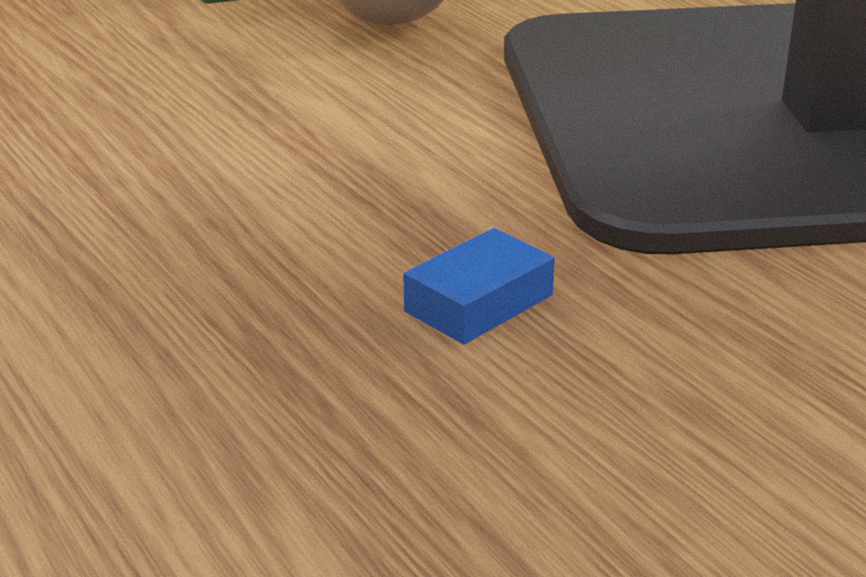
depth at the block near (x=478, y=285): 0.35m
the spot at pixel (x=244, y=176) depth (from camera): 0.43m
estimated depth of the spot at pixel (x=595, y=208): 0.39m
